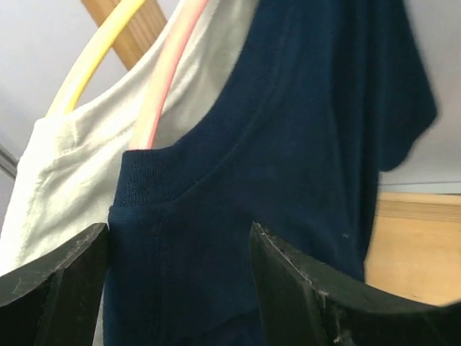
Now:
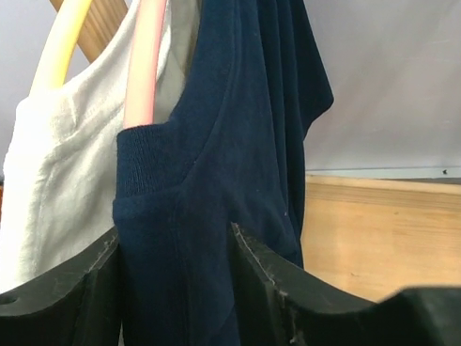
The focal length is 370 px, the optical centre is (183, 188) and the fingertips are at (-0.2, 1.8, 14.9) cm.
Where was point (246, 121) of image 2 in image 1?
[290, 142]
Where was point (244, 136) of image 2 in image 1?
[285, 156]
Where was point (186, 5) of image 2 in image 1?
[238, 28]
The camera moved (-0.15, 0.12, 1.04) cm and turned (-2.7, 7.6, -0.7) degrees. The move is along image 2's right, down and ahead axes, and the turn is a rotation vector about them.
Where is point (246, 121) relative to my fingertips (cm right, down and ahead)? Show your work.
Same point in image 1: (290, 142)
Lens distortion: small
Without the rotation = (290, 142) rotated by (2.7, -7.6, 0.7) degrees = (240, 127)
Shift in x = 240 - 246 = -6 px, too small to triangulate
Estimated depth ≈ 18.3 cm
Right of the camera = (x - centre x) × depth / focal length = (246 - 183) × 18.3 / 370 = 3.1 cm
Down from the camera = (y - centre y) × depth / focal length = (121 - 188) × 18.3 / 370 = -3.3 cm
Offset = (right, down, depth) - fingertips = (3.1, -3.3, 18.3) - (-0.2, 1.8, 14.9) = (3.3, -5.1, 3.4) cm
Between the fingers? no
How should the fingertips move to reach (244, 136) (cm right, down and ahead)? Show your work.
Same point in image 1: (285, 156)
Lens distortion: small
Without the rotation = (285, 156) rotated by (2.7, -7.6, 0.7) degrees = (235, 140)
Shift in x = 235 - 244 = -9 px, too small to triangulate
Estimated depth ≈ 18.1 cm
Right of the camera = (x - centre x) × depth / focal length = (244 - 183) × 18.1 / 370 = 3.0 cm
Down from the camera = (y - centre y) × depth / focal length = (136 - 188) × 18.1 / 370 = -2.5 cm
Offset = (right, down, depth) - fingertips = (3.0, -2.5, 18.1) - (-0.2, 1.8, 14.9) = (3.2, -4.3, 3.2) cm
Between the fingers? no
